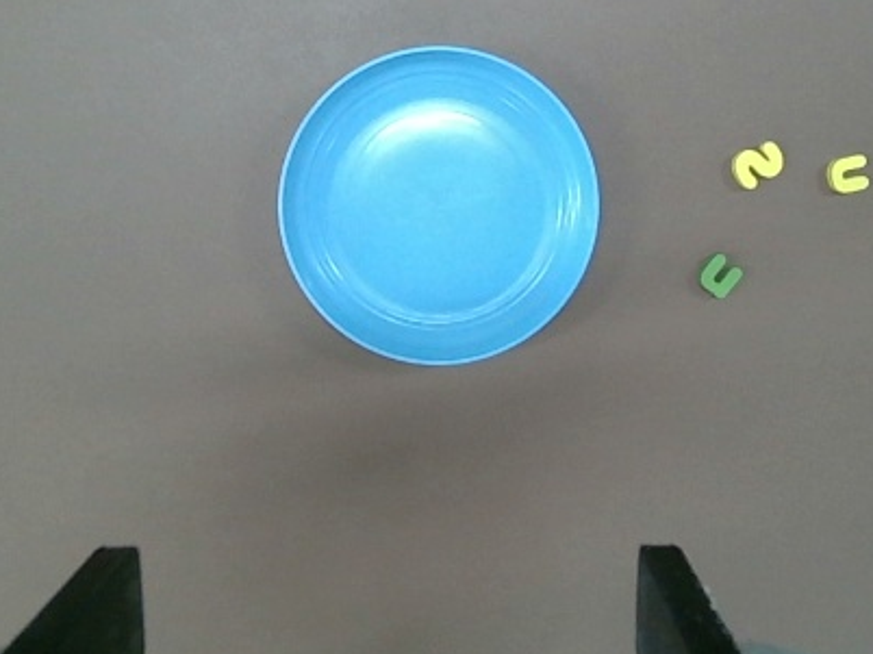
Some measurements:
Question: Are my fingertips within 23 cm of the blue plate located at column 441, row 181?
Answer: no

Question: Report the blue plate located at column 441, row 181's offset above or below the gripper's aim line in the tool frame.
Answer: up by 7.0 cm

